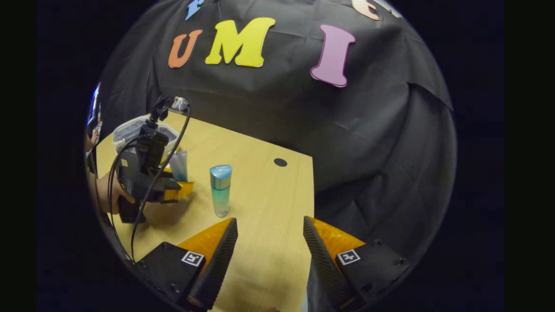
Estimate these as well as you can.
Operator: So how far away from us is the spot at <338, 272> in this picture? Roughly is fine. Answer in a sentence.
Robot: Seen from the camera, the spot at <338, 272> lies at a depth of 6 centimetres.
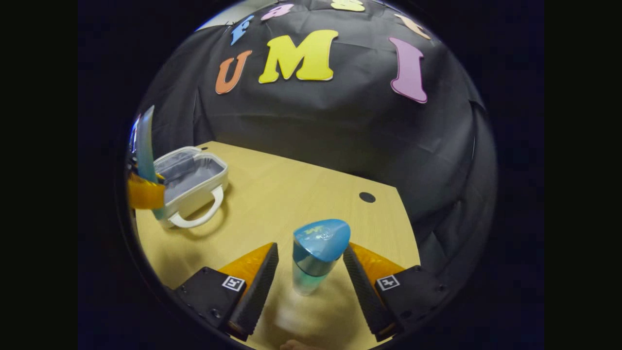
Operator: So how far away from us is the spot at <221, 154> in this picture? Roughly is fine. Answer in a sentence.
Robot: Seen from the camera, the spot at <221, 154> lies at a depth of 64 centimetres.
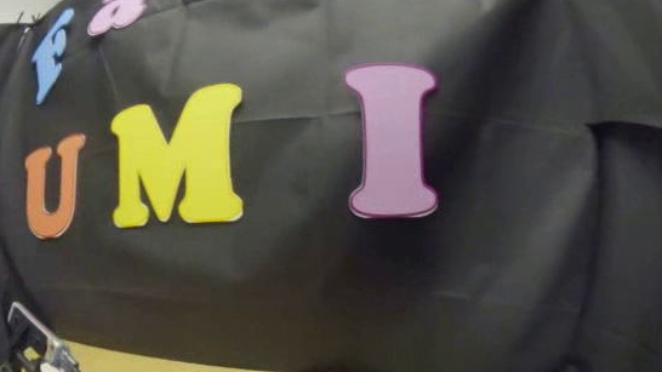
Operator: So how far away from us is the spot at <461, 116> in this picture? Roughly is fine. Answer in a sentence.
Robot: Seen from the camera, the spot at <461, 116> lies at a depth of 75 centimetres.
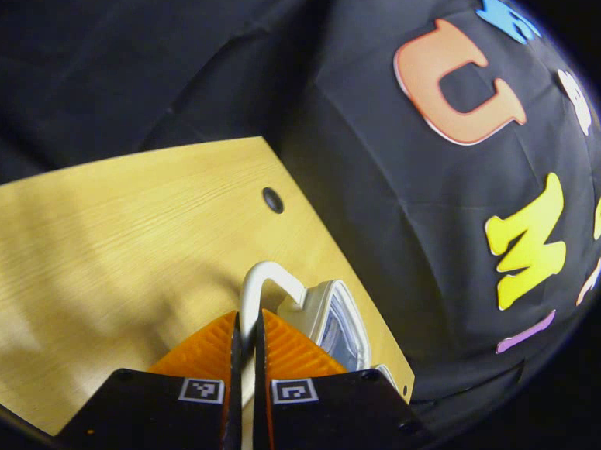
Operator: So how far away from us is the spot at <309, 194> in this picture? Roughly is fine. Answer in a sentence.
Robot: Seen from the camera, the spot at <309, 194> lies at a depth of 53 centimetres.
